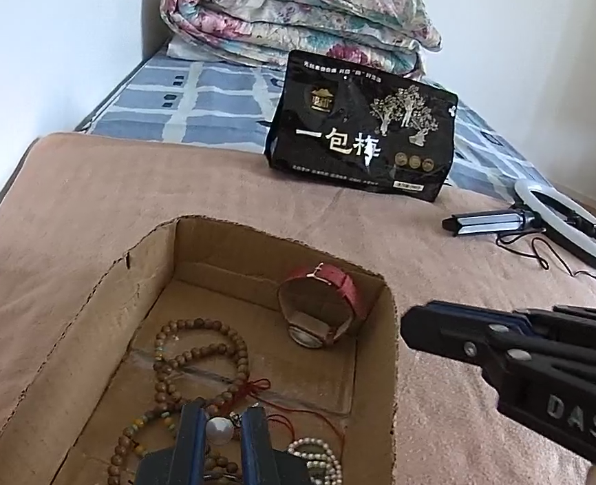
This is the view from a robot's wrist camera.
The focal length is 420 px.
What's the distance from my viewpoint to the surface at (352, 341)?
31.4 centimeters
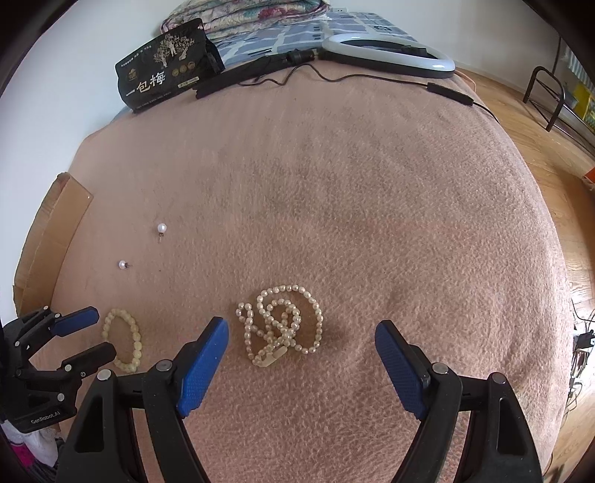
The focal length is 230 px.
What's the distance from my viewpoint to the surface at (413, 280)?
13.3 centimeters
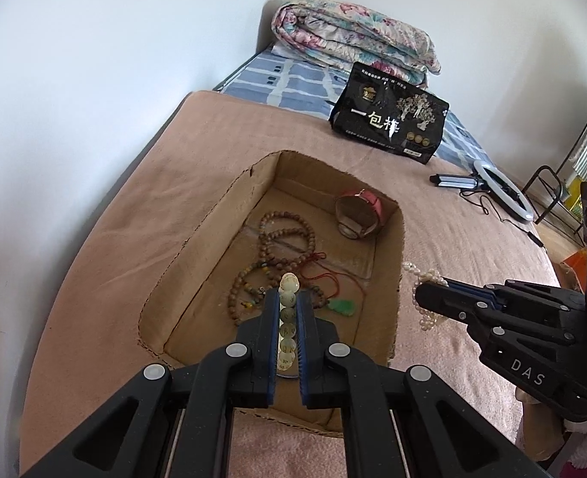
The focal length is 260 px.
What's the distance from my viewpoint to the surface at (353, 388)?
6.2 centimeters
